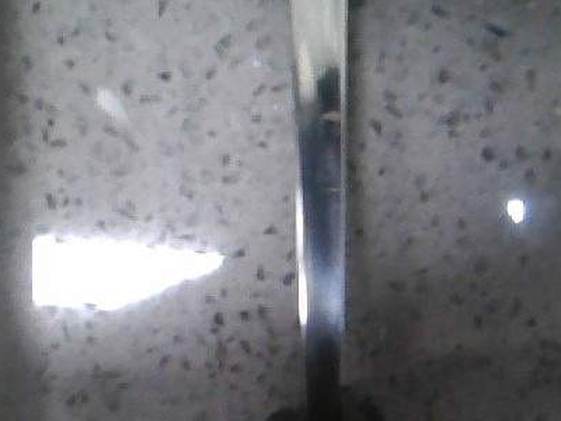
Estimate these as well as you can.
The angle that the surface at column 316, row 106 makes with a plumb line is 82°.
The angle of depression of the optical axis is 82°.
